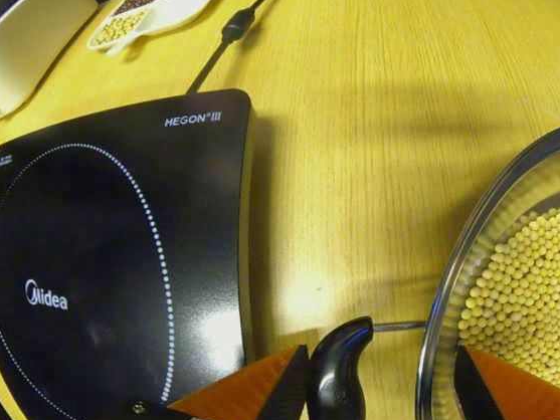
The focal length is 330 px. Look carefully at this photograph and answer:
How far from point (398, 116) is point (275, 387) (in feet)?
0.623

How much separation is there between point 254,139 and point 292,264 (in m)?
0.096

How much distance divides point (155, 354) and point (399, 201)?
0.556 ft

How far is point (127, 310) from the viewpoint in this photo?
14.9 cm

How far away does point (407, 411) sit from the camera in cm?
15.2

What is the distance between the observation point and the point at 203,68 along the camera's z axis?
21.5 centimetres

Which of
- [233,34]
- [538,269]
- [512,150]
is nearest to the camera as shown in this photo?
[538,269]

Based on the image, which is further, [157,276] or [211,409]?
[157,276]

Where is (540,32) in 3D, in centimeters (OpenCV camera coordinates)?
(22.9, -21.1, 19.0)

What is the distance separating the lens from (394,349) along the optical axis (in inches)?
6.46

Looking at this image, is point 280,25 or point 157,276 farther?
point 280,25

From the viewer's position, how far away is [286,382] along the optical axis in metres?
0.109

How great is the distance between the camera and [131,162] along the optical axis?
16.6 centimetres

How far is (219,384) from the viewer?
10.5cm

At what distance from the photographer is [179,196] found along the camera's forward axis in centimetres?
15.7

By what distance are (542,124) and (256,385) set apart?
0.263 metres

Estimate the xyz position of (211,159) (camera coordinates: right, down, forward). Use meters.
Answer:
(-0.036, -0.029, 0.159)

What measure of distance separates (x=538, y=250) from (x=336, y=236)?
0.419 ft

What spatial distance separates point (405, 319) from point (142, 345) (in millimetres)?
150

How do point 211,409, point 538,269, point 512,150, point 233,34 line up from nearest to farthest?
1. point 211,409
2. point 538,269
3. point 512,150
4. point 233,34

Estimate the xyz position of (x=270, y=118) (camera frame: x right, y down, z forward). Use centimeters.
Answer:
(-0.9, -7.0, 21.1)

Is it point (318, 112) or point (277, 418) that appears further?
point (318, 112)

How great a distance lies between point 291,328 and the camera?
177 mm
